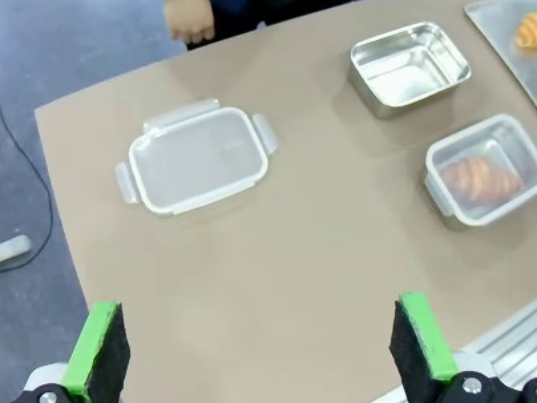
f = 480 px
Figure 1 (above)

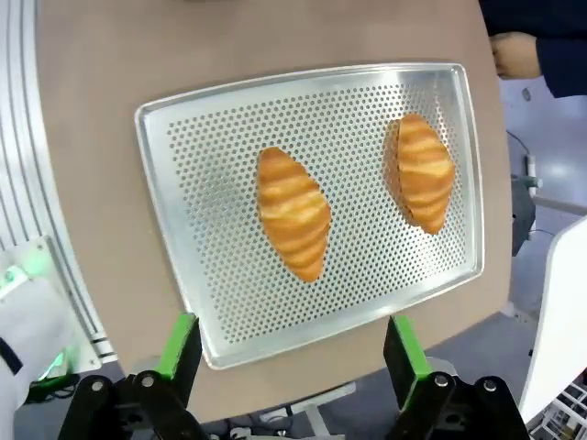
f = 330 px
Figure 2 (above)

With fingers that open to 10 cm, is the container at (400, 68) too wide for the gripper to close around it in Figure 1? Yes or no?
yes
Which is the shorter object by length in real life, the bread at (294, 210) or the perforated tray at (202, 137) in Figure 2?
the bread
